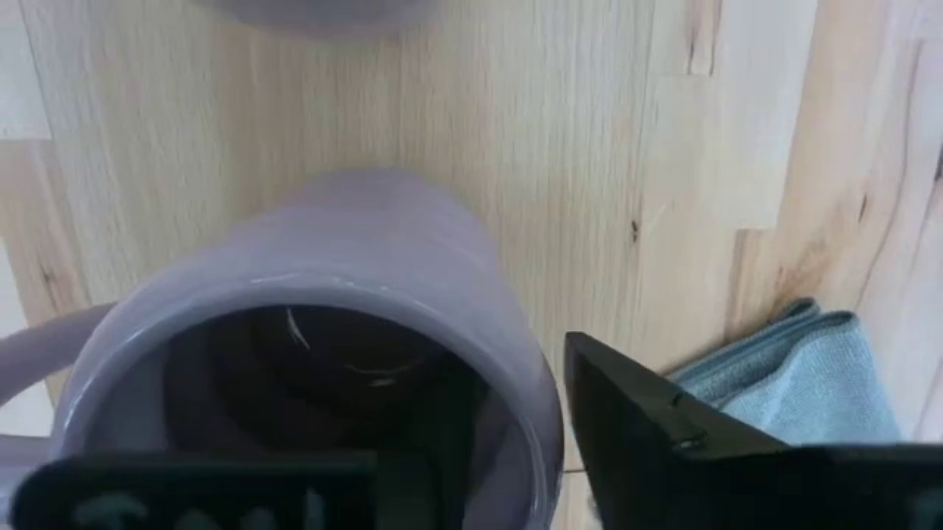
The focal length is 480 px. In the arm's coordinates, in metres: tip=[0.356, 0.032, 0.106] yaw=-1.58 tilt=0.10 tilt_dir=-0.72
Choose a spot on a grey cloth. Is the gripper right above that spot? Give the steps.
Grey cloth: pixel (790, 380)
Spot straight below the gripper: (518, 348)
Offset right in the image ≈ 0.158 m
Offset up in the image ≈ -0.074 m
Image right, in the arm's axes = (cos(yaw), sin(yaw)) = (cos(-1.58), sin(-1.58)) = (-0.009, -1.000)
Image up, in the arm's axes = (-sin(yaw), cos(yaw)) = (1.000, -0.009)
Move = offset right × image right + offset up × image up = 0.158 × (-0.009, -1.000) + (-0.074) × (1.000, -0.009) = (-0.075, -0.157) m
Target = tip + move = (0.356, 0.032) + (-0.075, -0.157) = (0.281, -0.125) m
Distance to move = √((-0.075)² + (-0.157)²) = 0.174 m
Lined up (within 0.02 m)? 0.174 ≥ 0.02, so no
